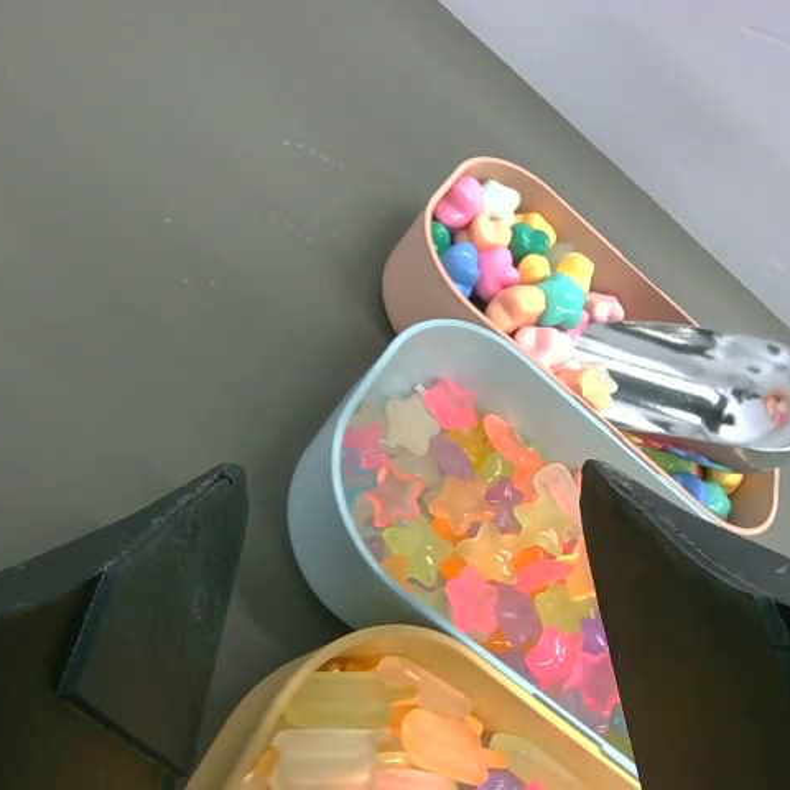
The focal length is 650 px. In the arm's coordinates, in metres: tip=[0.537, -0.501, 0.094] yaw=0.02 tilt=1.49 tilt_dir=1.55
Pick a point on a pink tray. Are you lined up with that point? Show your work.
Pink tray: at (418, 288)
Where the gripper would land if it went straight down: (349, 531)
Offset right in the image: about 0.014 m
Offset up in the image: about 0.084 m
Image right, in the arm's axes = (cos(yaw), sin(yaw)) = (cos(0.02), sin(0.02)) = (1.000, 0.020)
Image up, in the arm's axes = (-sin(yaw), cos(yaw)) = (-0.020, 1.000)
Move = offset right * image right + offset up * image up = 0.014 * (1.000, 0.020) + 0.084 * (-0.020, 1.000) = (0.012, 0.084) m
Goal = tip + move = (0.537, -0.501) + (0.012, 0.084) = (0.549, -0.417) m
Distance to move = sqrt(0.012^2 + 0.084^2) = 0.085 m
Lined up (within 0.02 m)? 0.085 >= 0.02, so no
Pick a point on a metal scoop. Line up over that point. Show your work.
Metal scoop: at (736, 399)
Where the gripper would land if it went straight down: (349, 531)
Offset right in the image: about 0.142 m
Offset up in the image: about 0.070 m
Image right, in the arm's axes = (cos(yaw), sin(yaw)) = (cos(0.02), sin(0.02)) = (1.000, 0.020)
Image up, in the arm's axes = (-sin(yaw), cos(yaw)) = (-0.020, 1.000)
Move = offset right * image right + offset up * image up = 0.142 * (1.000, 0.020) + 0.070 * (-0.020, 1.000) = (0.141, 0.073) m
Goal = tip + move = (0.537, -0.501) + (0.141, 0.073) = (0.678, -0.428) m
Distance to move = sqrt(0.141^2 + 0.073^2) = 0.159 m
Lined up already (within 0.02 m)? 0.159 >= 0.02, so no
